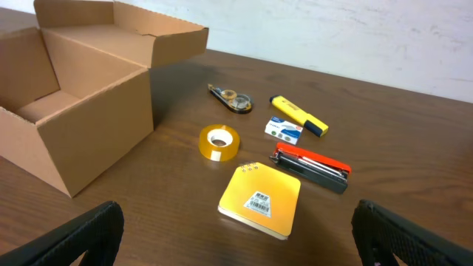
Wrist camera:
(1) Do you know how wide the yellow spiral notebook is? Roughly is fine. Spell it out.
Solution: eight centimetres
(2) What's the z-distance of the box @ (283, 129) from the camera? Roughly is fine. Spell it out.
Solution: thirty-seven centimetres
